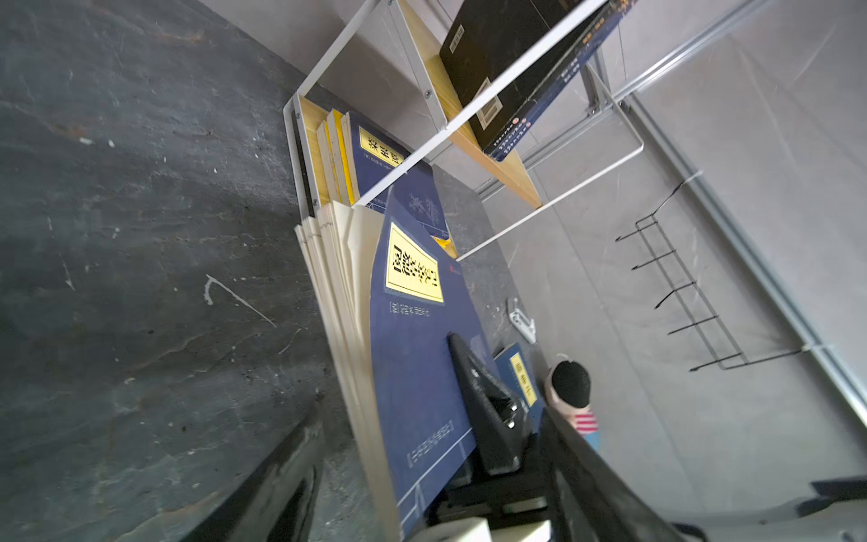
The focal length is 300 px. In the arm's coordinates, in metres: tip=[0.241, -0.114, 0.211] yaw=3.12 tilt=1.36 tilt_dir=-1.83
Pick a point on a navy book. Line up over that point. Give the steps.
Navy book: pixel (420, 296)
Going straight down, the gripper lands at: (192, 516)
Error right in the image ≈ 0.026 m
Error up in the image ≈ 0.083 m
Image right, in the arm's axes = (cos(yaw), sin(yaw)) = (cos(3.12), sin(3.12)) = (-1.000, 0.022)
Image up, in the arm's axes = (-sin(yaw), cos(yaw)) = (-0.022, -1.000)
Move = error right · image right + error up · image up = 0.026 · (-1.000, 0.022) + 0.083 · (-0.022, -1.000) = (-0.028, -0.082) m
New position = tip + move = (0.241, -0.114) + (-0.028, -0.082) = (0.213, -0.196) m
Distance to move = √((-0.028)² + (-0.082)²) = 0.087 m
Lined up before moving (within 0.02 m)? 0.087 ≥ 0.02, so no
